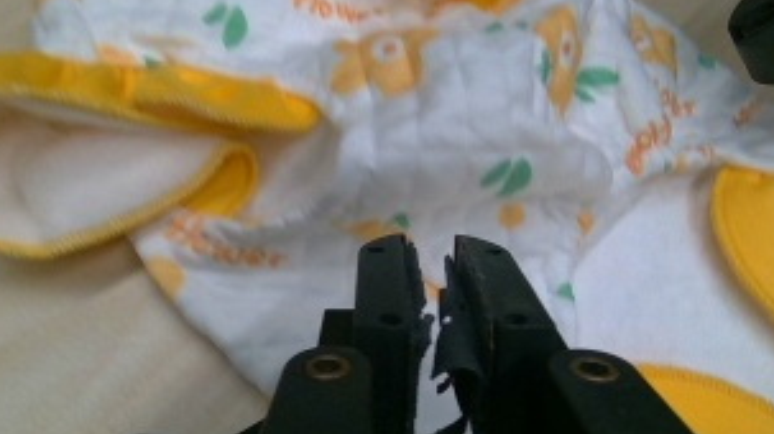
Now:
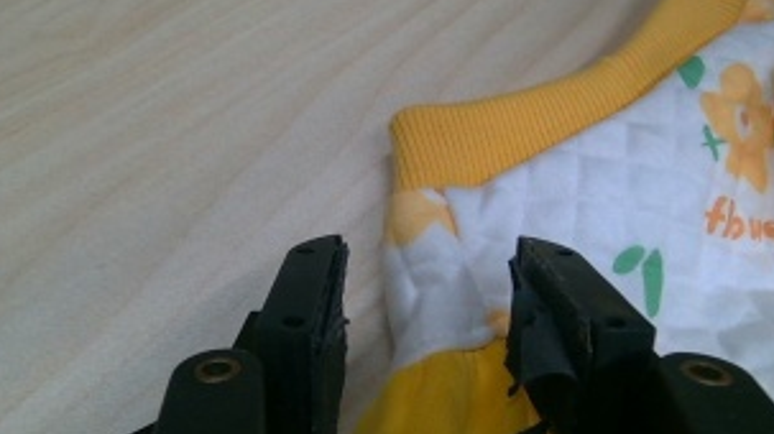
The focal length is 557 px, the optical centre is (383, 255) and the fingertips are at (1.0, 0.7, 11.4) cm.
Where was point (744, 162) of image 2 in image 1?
out of view
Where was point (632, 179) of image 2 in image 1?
out of view
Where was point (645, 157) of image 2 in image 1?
out of view
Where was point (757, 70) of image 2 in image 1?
out of view
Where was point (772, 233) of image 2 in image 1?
[360, 17]
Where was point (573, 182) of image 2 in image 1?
out of view
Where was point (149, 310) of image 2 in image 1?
out of view
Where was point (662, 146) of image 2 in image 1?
out of view
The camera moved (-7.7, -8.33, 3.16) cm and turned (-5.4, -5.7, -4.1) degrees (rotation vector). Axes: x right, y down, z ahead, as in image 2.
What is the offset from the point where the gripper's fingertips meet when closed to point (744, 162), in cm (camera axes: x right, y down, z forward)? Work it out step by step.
Same point in image 1: out of view, so can't triangulate
Depth ≈ 12.9 cm
Right of the camera = (x - centre x) · depth / focal length = (744 - 383) · 12.9 / 557 = 8.4 cm
Down from the camera = (y - centre y) · depth / focal length = (162 - 255) · 12.9 / 557 = -2.2 cm
Offset = (right, down, depth) - fingertips = (8.4, -2.2, 12.9) - (1.0, 0.7, 11.4) = (7.4, -2.9, 1.5) cm
Would the fingertips close on that exact spot? no
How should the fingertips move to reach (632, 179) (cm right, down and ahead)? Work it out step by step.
Same point in image 1: out of view, so can't triangulate
Depth ≈ 12.1 cm
Right of the camera = (x - centre x) · depth / focal length = (632 - 383) · 12.1 / 557 = 5.4 cm
Down from the camera = (y - centre y) · depth / focal length = (179 - 255) · 12.1 / 557 = -1.7 cm
Offset = (right, down, depth) - fingertips = (5.4, -1.7, 12.1) - (1.0, 0.7, 11.4) = (4.4, -2.4, 0.7) cm
Would the fingertips close on that exact spot? no
